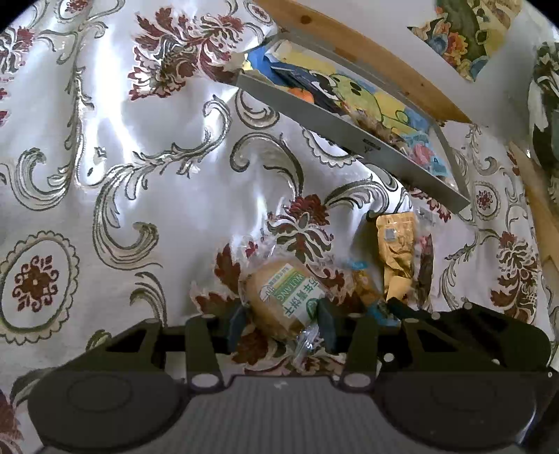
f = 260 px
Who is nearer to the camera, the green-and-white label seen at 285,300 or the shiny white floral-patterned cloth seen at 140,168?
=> That's the green-and-white label.
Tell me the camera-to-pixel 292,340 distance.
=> Roughly 5.8 in.
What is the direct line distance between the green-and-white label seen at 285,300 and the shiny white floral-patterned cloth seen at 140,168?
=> It comes to 6.3 in.
